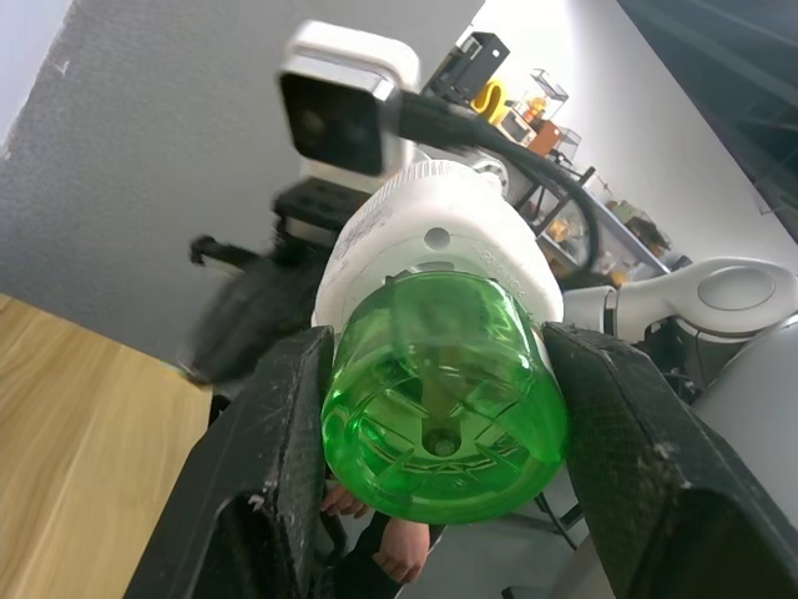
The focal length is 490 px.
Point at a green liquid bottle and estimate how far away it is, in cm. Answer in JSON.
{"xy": [437, 399], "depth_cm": 8.2}
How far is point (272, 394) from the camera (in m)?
0.073
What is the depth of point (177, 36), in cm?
57.9
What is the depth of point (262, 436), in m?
0.065
